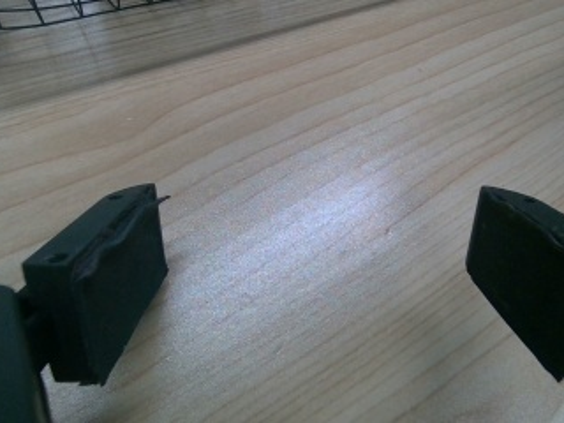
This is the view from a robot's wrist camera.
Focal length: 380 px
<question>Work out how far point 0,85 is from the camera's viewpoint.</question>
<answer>approx. 131 millimetres</answer>
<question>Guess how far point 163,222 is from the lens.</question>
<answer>approx. 115 millimetres</answer>
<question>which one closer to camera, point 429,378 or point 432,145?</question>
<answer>point 429,378</answer>
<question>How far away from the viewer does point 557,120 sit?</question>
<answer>approx. 163 millimetres</answer>
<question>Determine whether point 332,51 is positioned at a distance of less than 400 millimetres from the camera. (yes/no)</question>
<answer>yes</answer>
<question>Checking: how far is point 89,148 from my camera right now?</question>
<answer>approx. 124 millimetres</answer>
